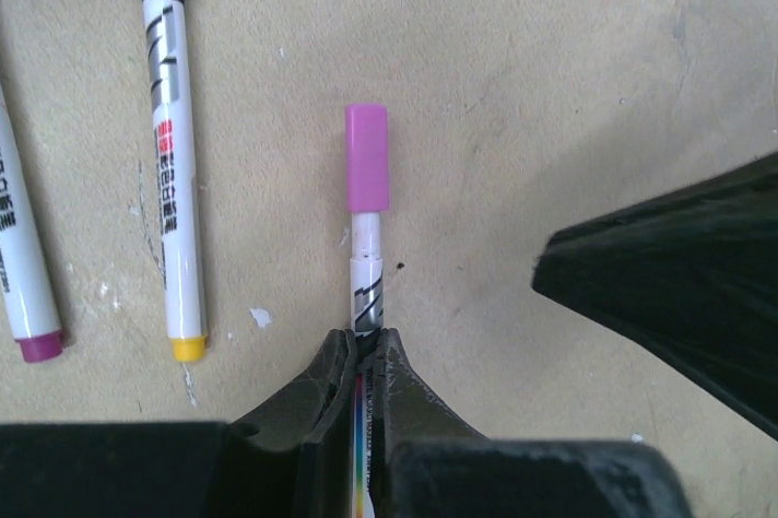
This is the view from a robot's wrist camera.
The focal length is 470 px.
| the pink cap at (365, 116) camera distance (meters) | 0.13 |
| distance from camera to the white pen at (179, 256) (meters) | 0.13 |
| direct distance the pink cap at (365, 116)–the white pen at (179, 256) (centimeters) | 6 |
